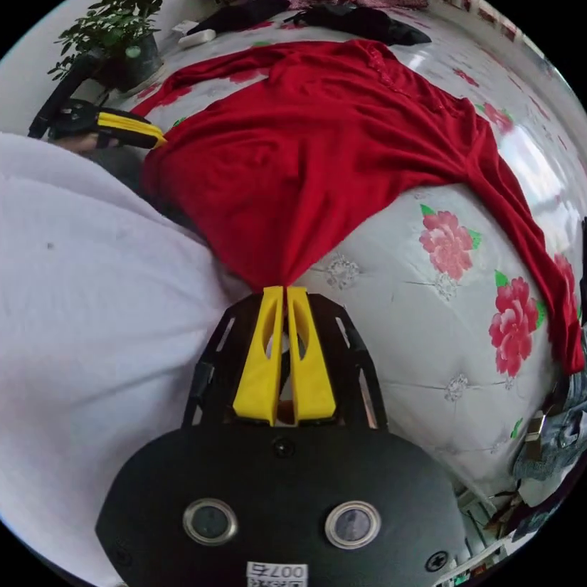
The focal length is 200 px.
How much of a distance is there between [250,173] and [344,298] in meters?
0.172

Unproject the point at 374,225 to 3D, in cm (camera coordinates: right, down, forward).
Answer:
(8.8, -7.1, 19.7)

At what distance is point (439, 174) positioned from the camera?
0.190m

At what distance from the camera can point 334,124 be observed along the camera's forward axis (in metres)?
0.198

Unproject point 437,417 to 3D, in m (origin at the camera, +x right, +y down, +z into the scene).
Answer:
(0.174, 0.145, 0.175)

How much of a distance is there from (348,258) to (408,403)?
6.88 inches

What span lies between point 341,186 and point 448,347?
211 mm

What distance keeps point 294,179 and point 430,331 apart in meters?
0.217

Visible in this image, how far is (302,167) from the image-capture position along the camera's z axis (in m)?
0.198

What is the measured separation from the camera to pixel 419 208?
194 mm

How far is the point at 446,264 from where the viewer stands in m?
0.186

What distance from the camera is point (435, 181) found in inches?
7.46

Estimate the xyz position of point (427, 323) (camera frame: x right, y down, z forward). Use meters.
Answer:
(0.141, 0.031, 0.183)

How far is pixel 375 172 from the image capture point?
0.662 feet

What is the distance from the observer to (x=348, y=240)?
0.199 m

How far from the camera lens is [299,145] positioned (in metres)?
0.203

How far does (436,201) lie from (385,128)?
111 mm
